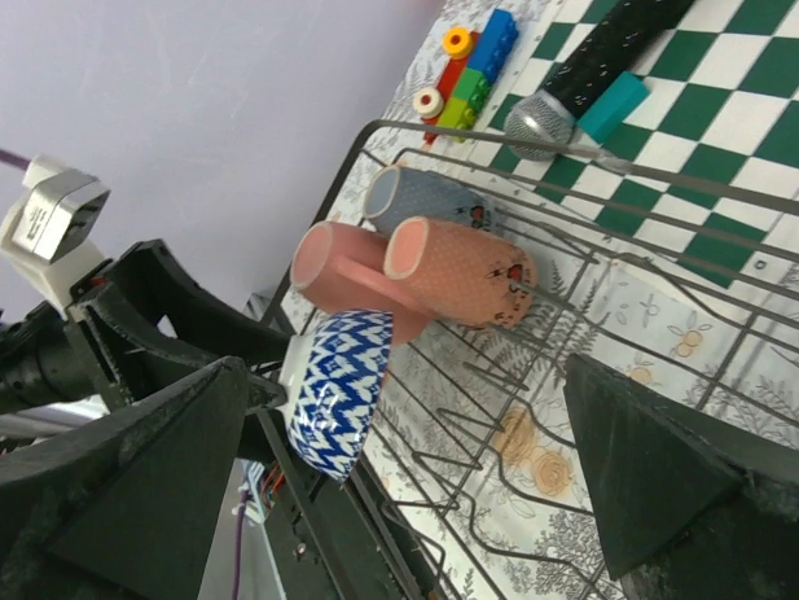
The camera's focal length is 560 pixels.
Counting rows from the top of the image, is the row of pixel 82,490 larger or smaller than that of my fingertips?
larger

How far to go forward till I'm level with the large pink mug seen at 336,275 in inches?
7.6 in

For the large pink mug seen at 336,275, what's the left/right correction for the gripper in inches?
left 2.1 in

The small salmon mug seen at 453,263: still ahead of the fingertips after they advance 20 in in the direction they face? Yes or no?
no

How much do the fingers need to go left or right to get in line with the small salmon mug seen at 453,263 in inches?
right 1.1 in

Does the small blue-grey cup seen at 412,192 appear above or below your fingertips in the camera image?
above

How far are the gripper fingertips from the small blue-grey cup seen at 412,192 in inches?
10.5 in

